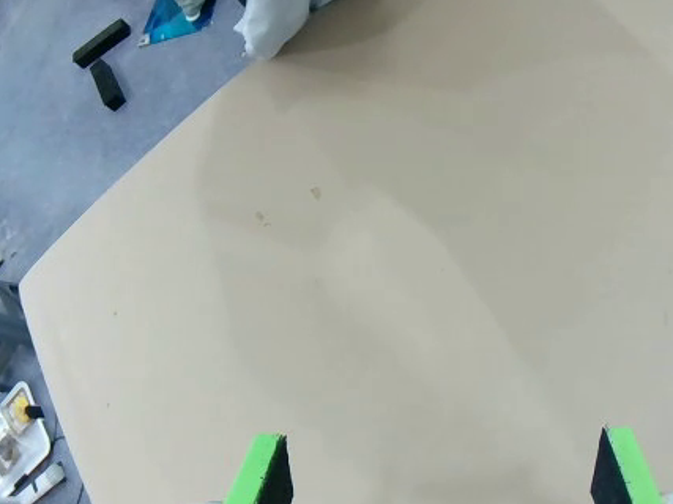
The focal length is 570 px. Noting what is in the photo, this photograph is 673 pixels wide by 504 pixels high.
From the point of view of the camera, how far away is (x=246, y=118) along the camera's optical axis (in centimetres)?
56.7

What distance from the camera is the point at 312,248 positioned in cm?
49.3

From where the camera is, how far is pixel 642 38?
0.432 metres

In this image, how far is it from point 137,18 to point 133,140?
2.069ft

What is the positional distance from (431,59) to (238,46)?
148.2cm

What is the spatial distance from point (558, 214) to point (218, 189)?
0.320 metres

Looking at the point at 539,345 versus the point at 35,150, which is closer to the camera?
the point at 539,345

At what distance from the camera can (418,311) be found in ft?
1.447

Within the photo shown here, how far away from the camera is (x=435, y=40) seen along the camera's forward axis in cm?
50.9

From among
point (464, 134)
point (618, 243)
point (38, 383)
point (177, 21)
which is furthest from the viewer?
point (177, 21)

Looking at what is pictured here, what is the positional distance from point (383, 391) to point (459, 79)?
278mm

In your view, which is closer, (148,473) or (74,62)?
(148,473)

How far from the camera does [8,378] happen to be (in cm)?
174.1

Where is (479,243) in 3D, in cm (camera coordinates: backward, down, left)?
(-43.8, -0.7, -11.2)

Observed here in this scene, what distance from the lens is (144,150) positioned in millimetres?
1849

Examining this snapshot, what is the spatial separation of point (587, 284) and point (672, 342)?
0.259 ft

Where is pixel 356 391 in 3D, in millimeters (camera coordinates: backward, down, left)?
(-441, 110, -16)

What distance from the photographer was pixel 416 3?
1.743ft

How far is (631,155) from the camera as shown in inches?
16.13

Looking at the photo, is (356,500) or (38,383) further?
(38,383)

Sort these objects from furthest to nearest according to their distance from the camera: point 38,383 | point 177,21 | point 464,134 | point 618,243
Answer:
1. point 177,21
2. point 38,383
3. point 464,134
4. point 618,243

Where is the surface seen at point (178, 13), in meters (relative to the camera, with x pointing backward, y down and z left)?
(-2.018, -0.923, 0.611)

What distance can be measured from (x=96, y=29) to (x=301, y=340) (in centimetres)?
229.0
